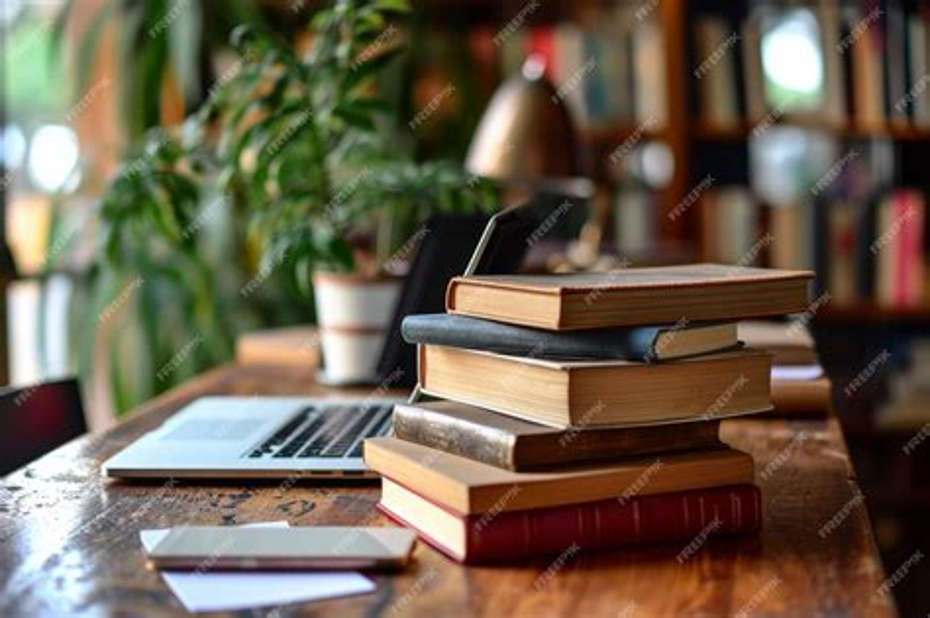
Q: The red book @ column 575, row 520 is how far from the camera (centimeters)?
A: ~124.6 centimeters.
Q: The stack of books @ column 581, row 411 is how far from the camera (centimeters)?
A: ~124.6 centimeters.
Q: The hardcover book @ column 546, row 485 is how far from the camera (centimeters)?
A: ~123.3 centimeters.
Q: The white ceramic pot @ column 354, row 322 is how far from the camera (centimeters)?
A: ~185.7 centimeters.
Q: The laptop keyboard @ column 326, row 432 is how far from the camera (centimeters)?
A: ~155.5 centimeters.
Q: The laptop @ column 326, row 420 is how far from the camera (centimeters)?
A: ~160.8 centimeters.
